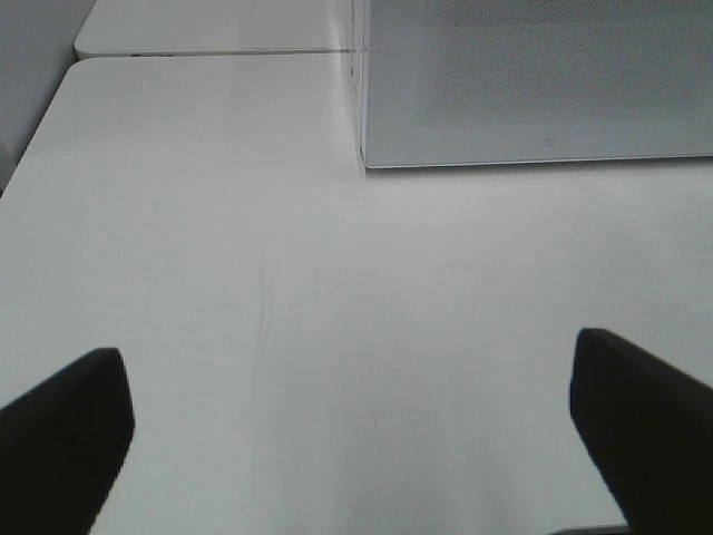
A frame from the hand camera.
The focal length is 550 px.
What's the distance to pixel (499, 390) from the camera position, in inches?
Close to 15.0in.

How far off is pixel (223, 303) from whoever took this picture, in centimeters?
Somewhere near 43.2cm.

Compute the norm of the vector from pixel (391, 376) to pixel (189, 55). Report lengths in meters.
About 0.493m apart.

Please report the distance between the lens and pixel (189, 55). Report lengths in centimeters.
Maybe 68.1cm.

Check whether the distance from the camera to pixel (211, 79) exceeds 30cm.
yes

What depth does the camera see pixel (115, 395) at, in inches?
I'd say 4.5in.

